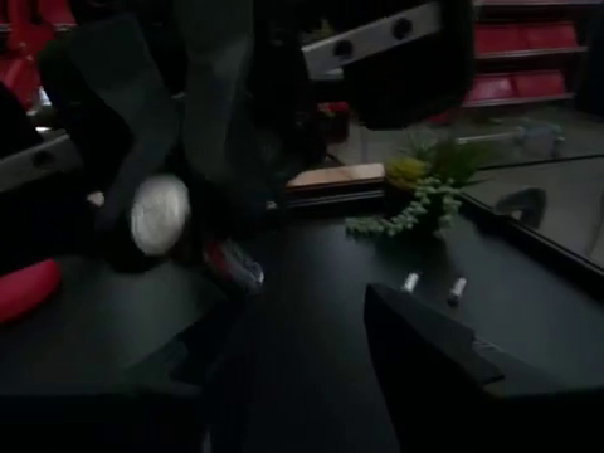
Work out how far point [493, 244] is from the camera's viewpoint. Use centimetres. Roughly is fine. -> 54
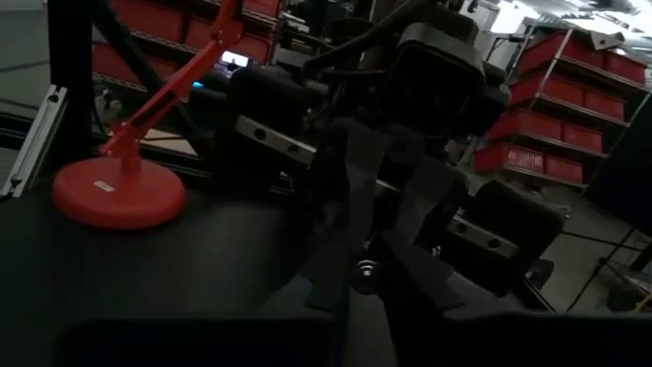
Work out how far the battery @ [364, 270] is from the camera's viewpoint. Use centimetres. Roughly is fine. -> 10
